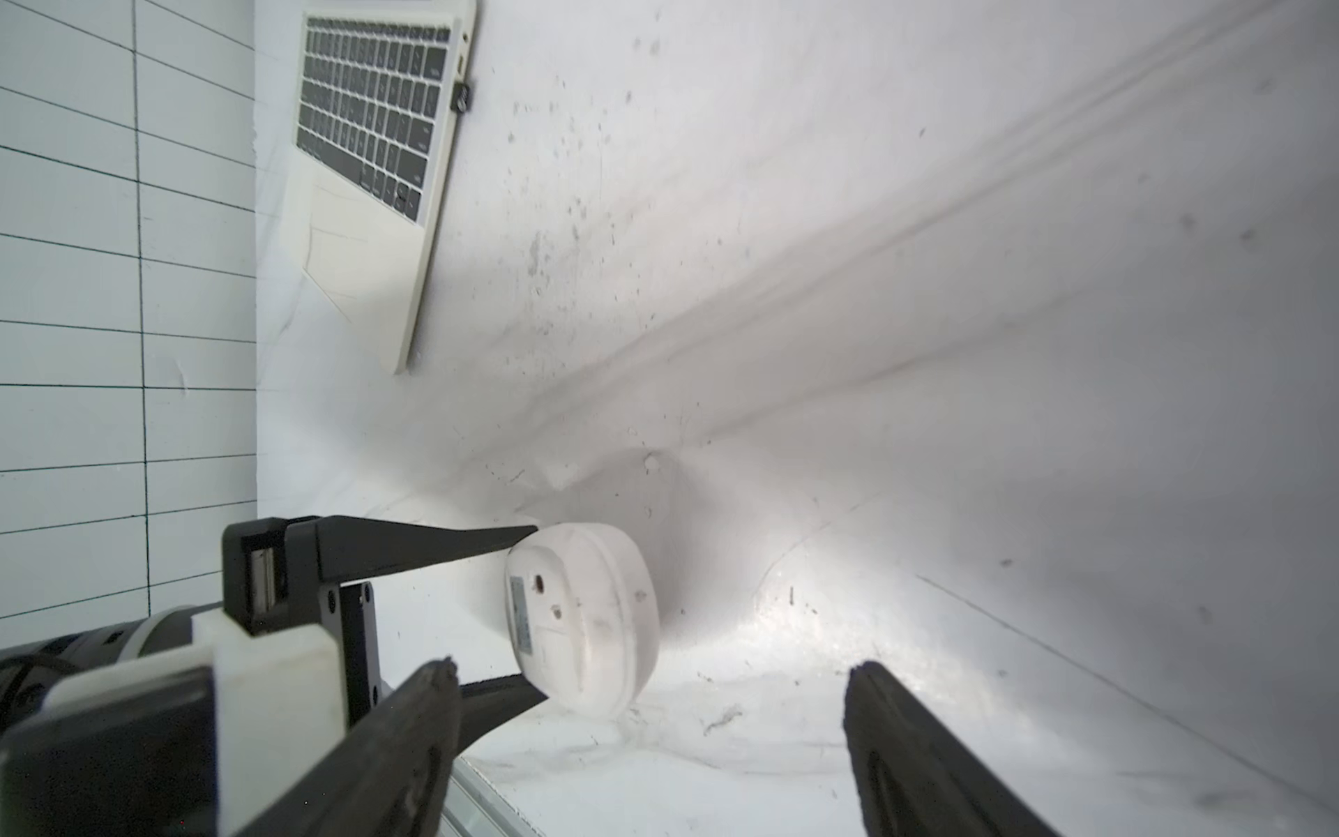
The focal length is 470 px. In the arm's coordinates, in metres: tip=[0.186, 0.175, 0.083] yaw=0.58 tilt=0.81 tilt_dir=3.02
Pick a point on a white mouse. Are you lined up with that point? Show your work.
White mouse: at (579, 617)
Spot straight below the gripper: (795, 592)
Error right in the picture ≈ -0.047 m
Error up in the picture ≈ -0.005 m
Picture right, in the arm's axes = (cos(yaw), sin(yaw)) = (cos(0.58), sin(0.58)) = (0.836, 0.548)
Picture up, in the arm's axes = (-sin(yaw), cos(yaw)) = (-0.548, 0.836)
Move = error right × picture right + error up × picture up = -0.047 × (0.836, 0.548) + (-0.005) × (-0.548, 0.836) = (-0.037, -0.030) m
Target = tip + move = (0.186, 0.175) + (-0.037, -0.030) = (0.149, 0.145) m
Distance to move = √((-0.037)² + (-0.030)²) = 0.048 m
Lined up (within 0.02 m)? 0.048 ≥ 0.02, so no
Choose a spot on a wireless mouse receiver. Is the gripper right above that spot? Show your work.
Wireless mouse receiver: at (461, 95)
Spot straight below the gripper: (795, 592)
Error right in the picture ≈ -0.191 m
Error up in the picture ≈ 0.225 m
Picture right, in the arm's axes = (cos(yaw), sin(yaw)) = (cos(0.58), sin(0.58)) = (0.836, 0.548)
Picture up, in the arm's axes = (-sin(yaw), cos(yaw)) = (-0.548, 0.836)
Move = error right × picture right + error up × picture up = -0.191 × (0.836, 0.548) + 0.225 × (-0.548, 0.836) = (-0.283, 0.083) m
Target = tip + move = (0.186, 0.175) + (-0.283, 0.083) = (-0.097, 0.258) m
Distance to move = √((-0.283)² + 0.083²) = 0.295 m
Lined up (within 0.02 m)? 0.295 ≥ 0.02, so no
